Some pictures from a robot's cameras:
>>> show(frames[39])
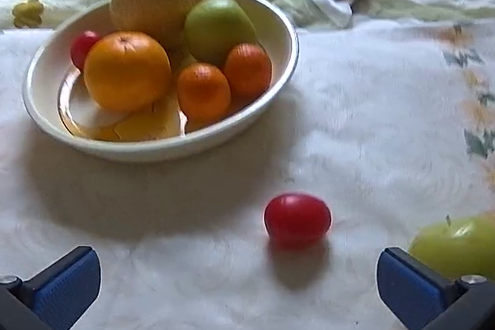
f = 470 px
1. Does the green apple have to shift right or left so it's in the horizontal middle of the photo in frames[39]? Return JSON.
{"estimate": "left"}
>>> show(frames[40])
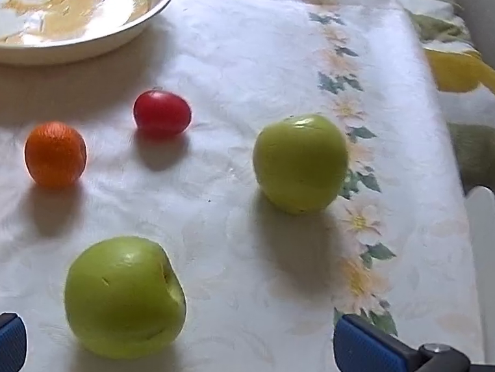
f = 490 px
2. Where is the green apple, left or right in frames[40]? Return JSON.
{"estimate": "left"}
